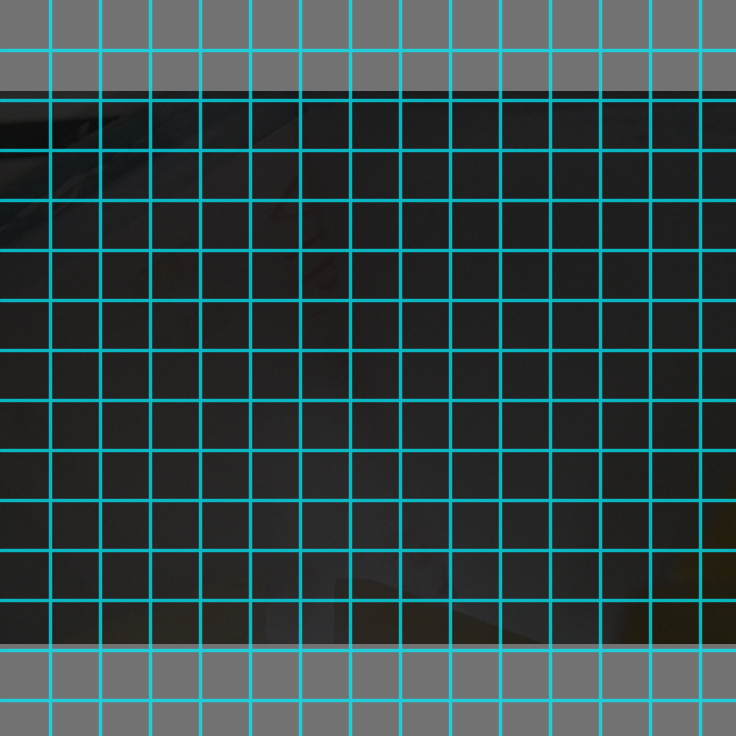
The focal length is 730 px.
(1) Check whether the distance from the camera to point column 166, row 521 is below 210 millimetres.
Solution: Yes.
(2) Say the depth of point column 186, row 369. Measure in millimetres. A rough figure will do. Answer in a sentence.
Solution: It's roughly 91 millimetres from the lens.
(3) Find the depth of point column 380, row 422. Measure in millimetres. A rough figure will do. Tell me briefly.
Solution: About 116 millimetres from the camera.
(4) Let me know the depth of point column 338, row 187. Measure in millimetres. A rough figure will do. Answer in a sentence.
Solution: I'd say 100 millimetres.
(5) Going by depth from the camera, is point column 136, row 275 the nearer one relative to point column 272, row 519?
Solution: Yes.
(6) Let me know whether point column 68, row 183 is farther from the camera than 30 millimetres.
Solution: Yes.
